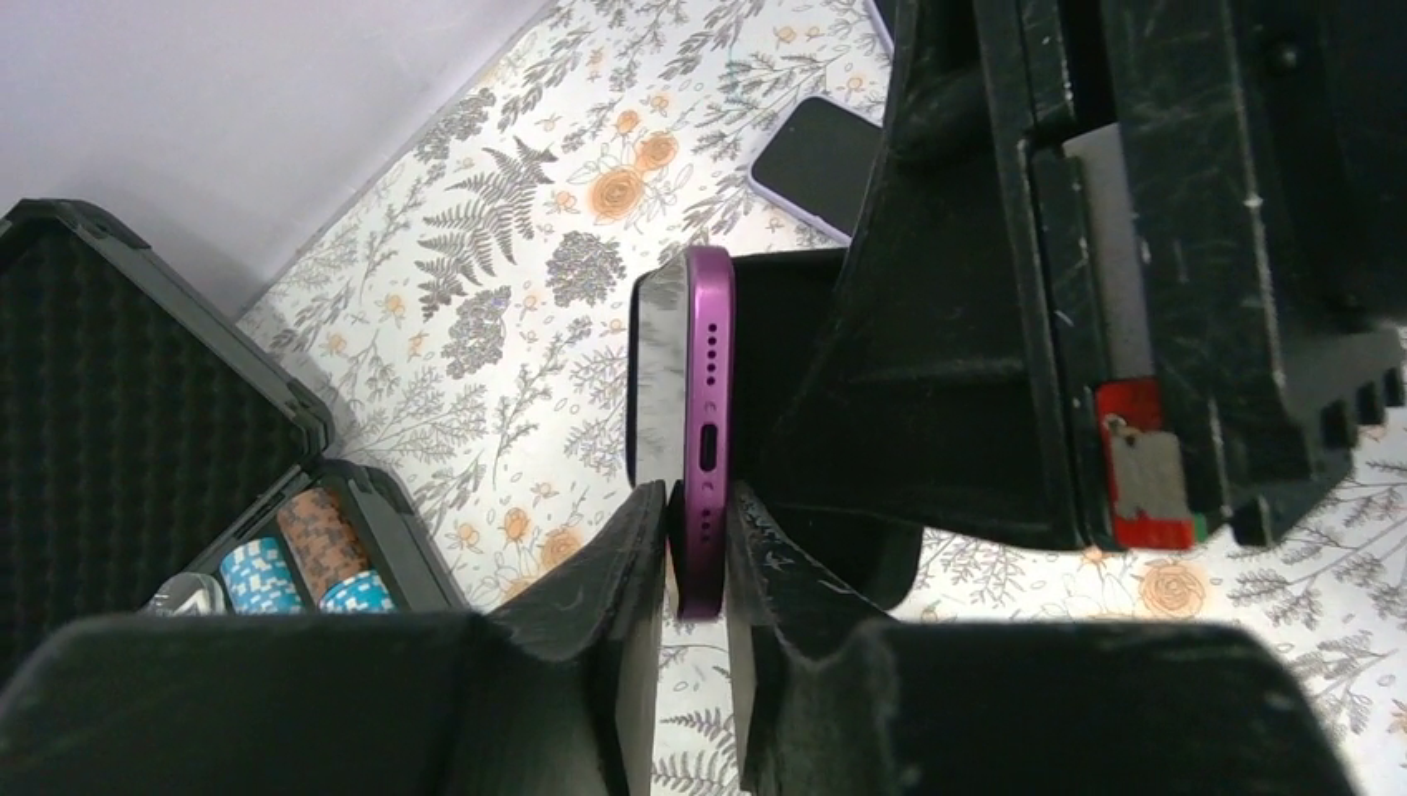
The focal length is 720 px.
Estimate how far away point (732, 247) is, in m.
0.463
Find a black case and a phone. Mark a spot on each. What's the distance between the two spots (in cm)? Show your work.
Black case: pixel (163, 431), depth ~ 46.1 cm
Phone: pixel (808, 173), depth ~ 44.8 cm
Gap across the image ~ 44.9 cm
Depth gap = 46.1 - 44.8 = 1.3 cm
Straight-line distance = sqrt(gap across the image**2 + depth gap**2) = sqrt(44.9**2 + 1.3**2) = 44.9 cm
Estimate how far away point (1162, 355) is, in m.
0.072
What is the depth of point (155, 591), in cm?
48.0
